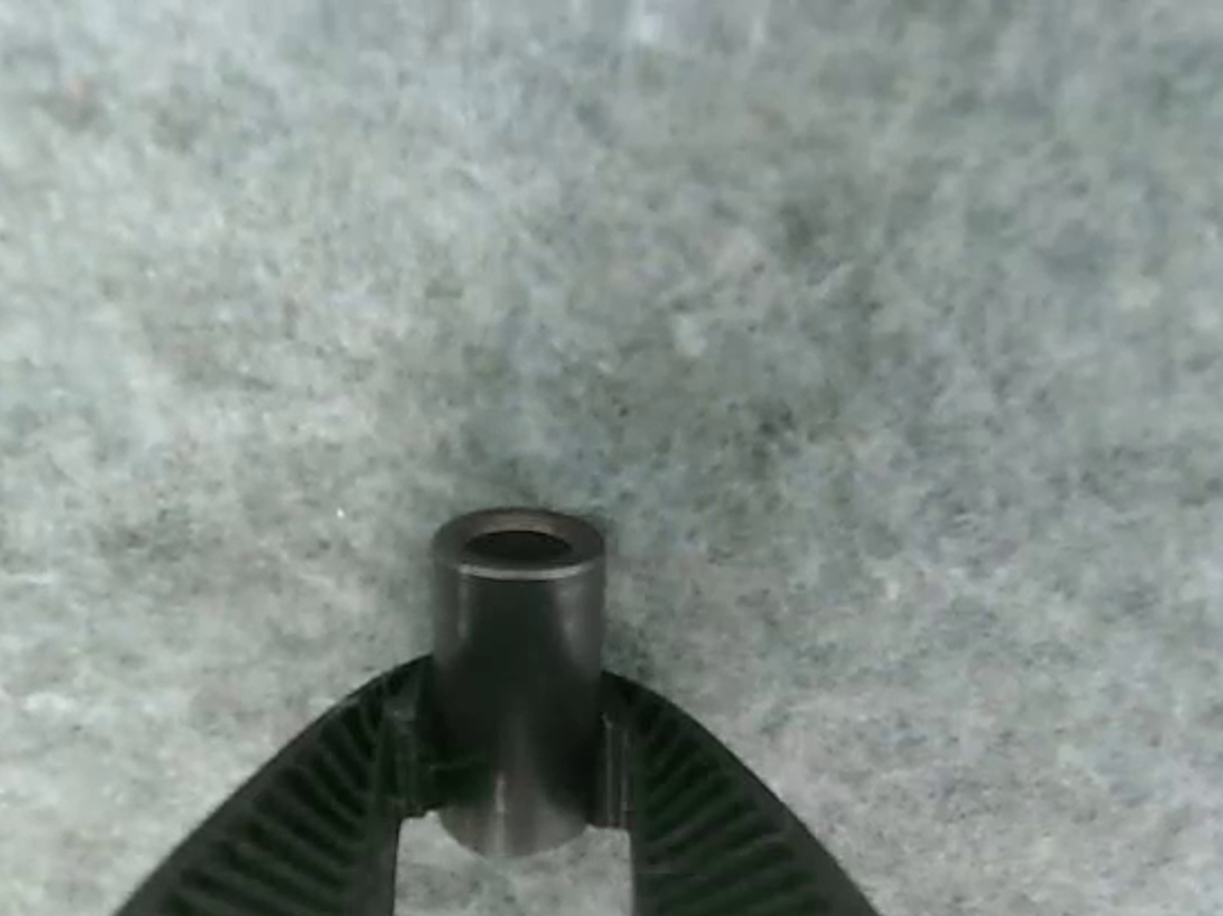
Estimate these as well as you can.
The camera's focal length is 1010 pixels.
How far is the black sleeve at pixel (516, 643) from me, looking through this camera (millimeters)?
about 102 millimeters
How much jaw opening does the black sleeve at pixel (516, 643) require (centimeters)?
about 1.8 centimeters
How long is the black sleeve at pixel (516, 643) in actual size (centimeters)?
about 3.8 centimeters
